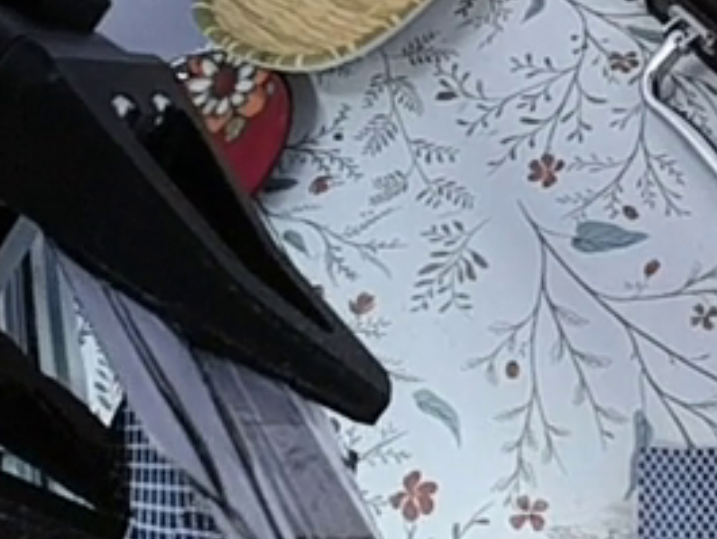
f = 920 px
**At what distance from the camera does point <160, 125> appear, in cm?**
15.9 cm

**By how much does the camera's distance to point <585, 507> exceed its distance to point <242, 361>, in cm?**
18.6 cm

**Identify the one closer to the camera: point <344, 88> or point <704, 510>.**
point <704, 510>

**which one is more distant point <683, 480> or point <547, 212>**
point <547, 212>

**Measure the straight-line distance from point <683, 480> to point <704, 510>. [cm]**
1.5 cm

